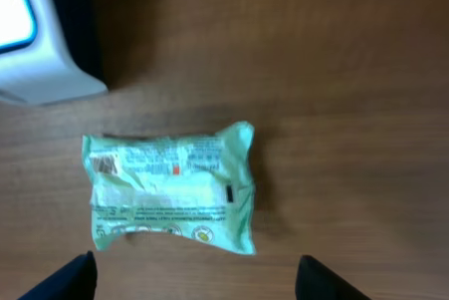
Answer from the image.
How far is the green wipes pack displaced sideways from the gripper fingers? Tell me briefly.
Just about 1.4 cm left.

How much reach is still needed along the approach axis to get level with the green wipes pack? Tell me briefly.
Around 10.3 cm to go.

